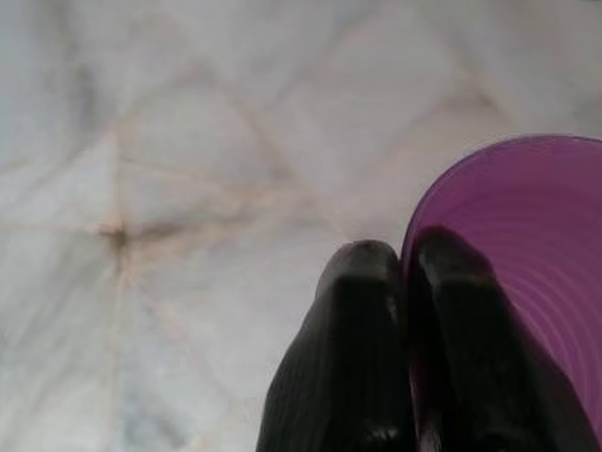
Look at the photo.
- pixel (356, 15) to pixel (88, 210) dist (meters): 0.461
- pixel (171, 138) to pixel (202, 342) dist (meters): 0.280
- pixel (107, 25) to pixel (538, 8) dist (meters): 0.625
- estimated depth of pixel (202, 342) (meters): 0.723
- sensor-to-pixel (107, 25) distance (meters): 0.840
